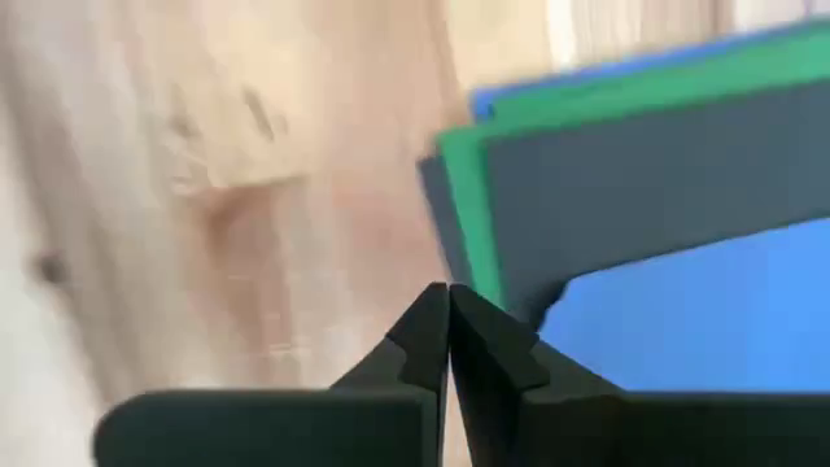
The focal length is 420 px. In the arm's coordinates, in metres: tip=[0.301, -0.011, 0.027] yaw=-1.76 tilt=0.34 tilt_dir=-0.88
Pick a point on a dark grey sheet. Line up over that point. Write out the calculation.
Dark grey sheet: at (617, 192)
Going straight down, the gripper lands at: (417, 273)
Gap right in the image ≈ 0.083 m
Gap up in the image ≈ 0.030 m
Image right, in the arm's axes = (cos(yaw), sin(yaw)) = (cos(-1.76), sin(-1.76)) = (-0.188, -0.982)
Image up, in the arm's axes = (-sin(yaw), cos(yaw)) = (0.982, -0.188)
Move = gap right · image right + gap up · image up = 0.083 · (-0.188, -0.982) + 0.030 · (0.982, -0.188) = (0.014, -0.087) m
Goal = tip + move = (0.301, -0.011) + (0.014, -0.087) = (0.315, -0.098) m
Length of the move = √(0.014² + (-0.087)²) = 0.088 m
Already lined up (within 0.02 m)? 0.088 ≥ 0.02, so no
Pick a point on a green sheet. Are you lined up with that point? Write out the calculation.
Green sheet: at (785, 60)
Going straight down, the gripper lands at: (417, 273)
Gap right in the image ≈ 0.165 m
Gap up in the image ≈ 0.088 m
Image right, in the arm's axes = (cos(yaw), sin(yaw)) = (cos(-1.76), sin(-1.76)) = (-0.188, -0.982)
Image up, in the arm's axes = (-sin(yaw), cos(yaw)) = (0.982, -0.188)
Move = gap right · image right + gap up · image up = 0.165 · (-0.188, -0.982) + 0.088 · (0.982, -0.188) = (0.055, -0.179) m
Goal = tip + move = (0.301, -0.011) + (0.055, -0.179) = (0.356, -0.190) m
Length of the move = √(0.055² + (-0.179)²) = 0.187 m
Lined up (within 0.02 m)? 0.187 ≥ 0.02, so no
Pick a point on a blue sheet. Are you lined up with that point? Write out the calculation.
Blue sheet: at (702, 318)
Going straight down, the gripper lands at: (417, 273)
Gap right in the image ≈ 0.132 m
Gap up in the image ≈ -0.026 m
Image right, in the arm's axes = (cos(yaw), sin(yaw)) = (cos(-1.76), sin(-1.76)) = (-0.188, -0.982)
Image up, in the arm's axes = (-sin(yaw), cos(yaw)) = (0.982, -0.188)
Move = gap right · image right + gap up · image up = 0.132 · (-0.188, -0.982) + (-0.026) · (0.982, -0.188) = (-0.050, -0.125) m
Goal = tip + move = (0.301, -0.011) + (-0.050, -0.125) = (0.251, -0.136) m
Length of the move = √((-0.050)² + (-0.125)²) = 0.135 m
Lined up (within 0.02 m)? 0.135 ≥ 0.02, so no
